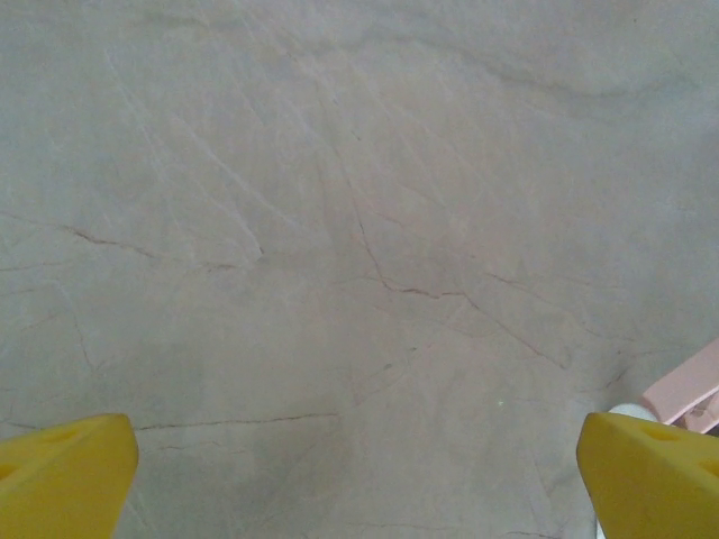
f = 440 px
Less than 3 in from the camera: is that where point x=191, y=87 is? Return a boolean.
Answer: false
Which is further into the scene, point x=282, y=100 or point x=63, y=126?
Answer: point x=282, y=100
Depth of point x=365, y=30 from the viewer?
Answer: 7.4 in
